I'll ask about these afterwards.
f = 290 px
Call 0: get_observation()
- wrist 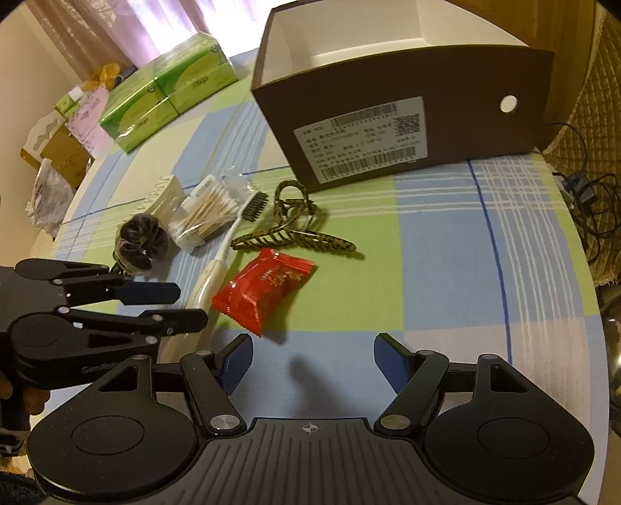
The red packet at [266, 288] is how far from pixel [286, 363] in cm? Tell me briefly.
5.4 cm
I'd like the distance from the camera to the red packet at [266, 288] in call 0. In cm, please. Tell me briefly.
Approximately 19.5 cm.
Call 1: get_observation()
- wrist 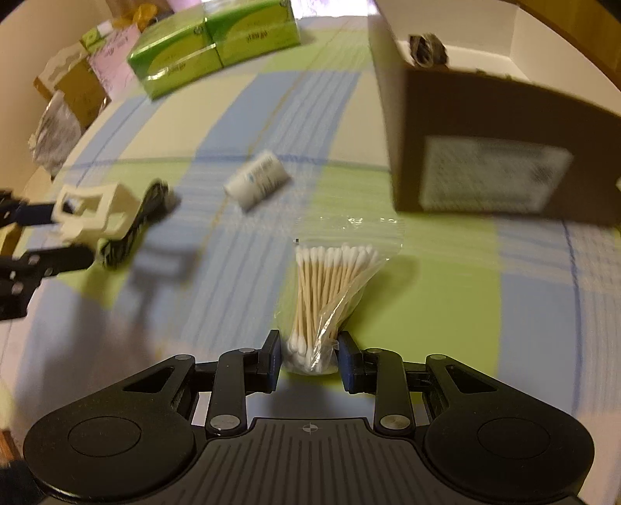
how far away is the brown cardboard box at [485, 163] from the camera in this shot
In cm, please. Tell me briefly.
14.0 cm, roughly.
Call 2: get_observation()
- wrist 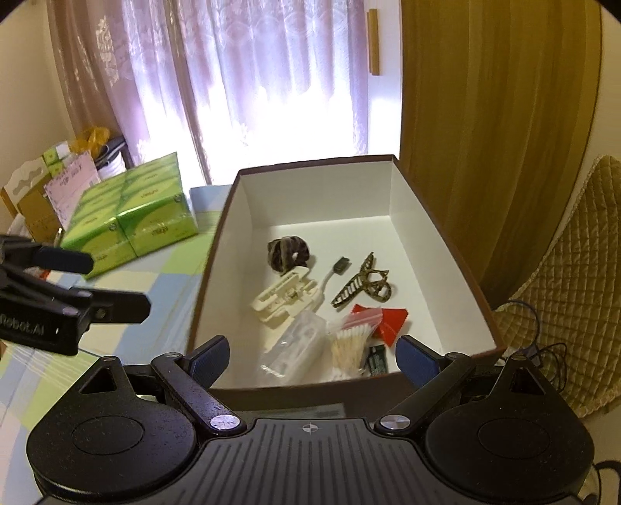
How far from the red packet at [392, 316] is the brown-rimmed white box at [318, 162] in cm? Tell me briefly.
My estimate is 24.8 cm.
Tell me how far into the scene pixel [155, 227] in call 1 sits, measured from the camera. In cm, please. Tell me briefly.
That's 23.6 cm.
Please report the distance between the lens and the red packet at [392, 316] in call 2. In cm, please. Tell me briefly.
The depth is 30.6 cm.
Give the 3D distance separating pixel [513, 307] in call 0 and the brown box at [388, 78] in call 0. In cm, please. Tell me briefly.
Roughly 17.5 cm.
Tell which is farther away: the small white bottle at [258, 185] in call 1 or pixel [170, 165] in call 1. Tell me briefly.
Pixel [170, 165] in call 1, it's more distant.
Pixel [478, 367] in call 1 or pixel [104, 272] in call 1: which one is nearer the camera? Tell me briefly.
I'd say pixel [478, 367] in call 1.
